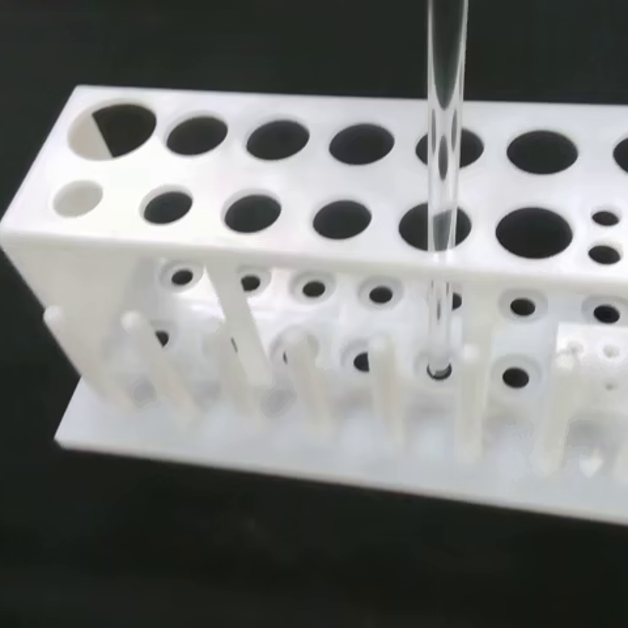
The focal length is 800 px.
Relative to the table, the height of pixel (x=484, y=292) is 7.7 cm.
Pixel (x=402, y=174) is 8.9 cm above the table.
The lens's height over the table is 26.7 cm.
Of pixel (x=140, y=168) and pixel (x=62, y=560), pixel (x=140, y=168) is higher.
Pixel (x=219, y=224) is 8.9 cm above the table.
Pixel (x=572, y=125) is 9.1 cm above the table.
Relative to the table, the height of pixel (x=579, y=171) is 9.0 cm.
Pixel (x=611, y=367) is 2.0 cm above the table.
